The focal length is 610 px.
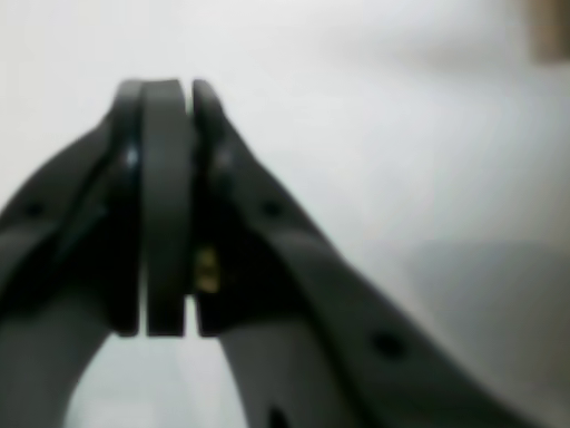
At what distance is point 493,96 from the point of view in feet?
0.638

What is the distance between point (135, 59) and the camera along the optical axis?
0.183 metres

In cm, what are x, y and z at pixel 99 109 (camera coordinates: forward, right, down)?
(18.3, -5.9, -3.3)

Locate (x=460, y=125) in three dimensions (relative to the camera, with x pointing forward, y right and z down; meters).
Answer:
(0.194, 0.051, -0.027)

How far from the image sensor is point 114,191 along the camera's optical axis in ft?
0.303

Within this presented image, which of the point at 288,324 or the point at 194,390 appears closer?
the point at 288,324

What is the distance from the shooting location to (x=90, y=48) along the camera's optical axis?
0.181 meters

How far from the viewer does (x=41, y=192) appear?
0.282 feet

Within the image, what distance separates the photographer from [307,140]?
19.1cm

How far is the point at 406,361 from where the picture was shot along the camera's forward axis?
0.225 feet

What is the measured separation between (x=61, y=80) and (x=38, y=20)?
0.069 feet

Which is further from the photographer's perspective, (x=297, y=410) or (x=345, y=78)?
(x=345, y=78)

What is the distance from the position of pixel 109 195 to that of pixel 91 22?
0.111m

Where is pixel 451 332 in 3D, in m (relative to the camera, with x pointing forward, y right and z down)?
(0.200, 0.048, 0.035)

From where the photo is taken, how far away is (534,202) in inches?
7.82

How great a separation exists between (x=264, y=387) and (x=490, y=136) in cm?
13.3

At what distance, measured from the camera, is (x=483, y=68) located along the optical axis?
19.3 cm

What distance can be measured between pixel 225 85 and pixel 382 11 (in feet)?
0.172

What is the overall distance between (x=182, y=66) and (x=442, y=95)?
0.079 meters

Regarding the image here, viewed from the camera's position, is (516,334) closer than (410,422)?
No

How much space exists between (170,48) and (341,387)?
14.3 cm
